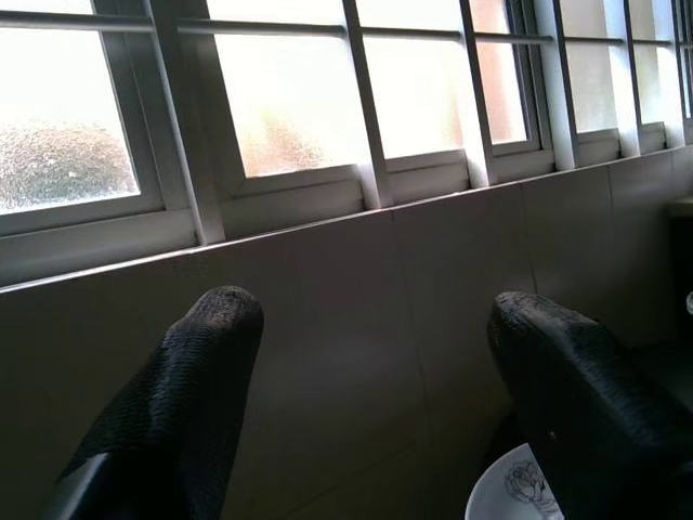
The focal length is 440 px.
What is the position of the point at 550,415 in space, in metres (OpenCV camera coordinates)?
(0.036, 0.027, 0.077)

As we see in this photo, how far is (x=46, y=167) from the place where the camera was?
36.0cm

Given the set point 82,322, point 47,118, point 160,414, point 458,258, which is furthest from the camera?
point 458,258

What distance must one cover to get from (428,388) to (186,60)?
0.383m

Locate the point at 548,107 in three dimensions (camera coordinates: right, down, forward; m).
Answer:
(0.303, -0.230, 0.663)

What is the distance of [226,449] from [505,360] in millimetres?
59

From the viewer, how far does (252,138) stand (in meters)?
0.445

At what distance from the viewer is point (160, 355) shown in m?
0.070

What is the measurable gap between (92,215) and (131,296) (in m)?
0.112

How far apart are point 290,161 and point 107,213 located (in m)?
0.183

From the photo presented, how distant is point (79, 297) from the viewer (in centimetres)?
28.5

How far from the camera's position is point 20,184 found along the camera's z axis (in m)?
0.352

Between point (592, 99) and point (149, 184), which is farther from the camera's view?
point (592, 99)

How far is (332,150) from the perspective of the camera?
1.613 feet

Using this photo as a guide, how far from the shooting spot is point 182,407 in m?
0.062

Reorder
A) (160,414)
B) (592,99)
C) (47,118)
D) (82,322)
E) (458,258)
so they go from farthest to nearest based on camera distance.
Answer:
(592,99) > (458,258) > (47,118) > (82,322) > (160,414)

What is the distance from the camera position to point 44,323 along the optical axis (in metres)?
0.275

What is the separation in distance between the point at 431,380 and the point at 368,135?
0.260 m

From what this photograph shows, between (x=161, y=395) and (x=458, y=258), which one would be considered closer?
(x=161, y=395)

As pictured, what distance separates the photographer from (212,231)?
0.383 metres

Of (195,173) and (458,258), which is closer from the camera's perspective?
(195,173)

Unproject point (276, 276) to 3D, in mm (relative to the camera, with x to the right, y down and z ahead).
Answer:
(-57, 14, 353)

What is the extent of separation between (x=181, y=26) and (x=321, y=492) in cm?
41.9
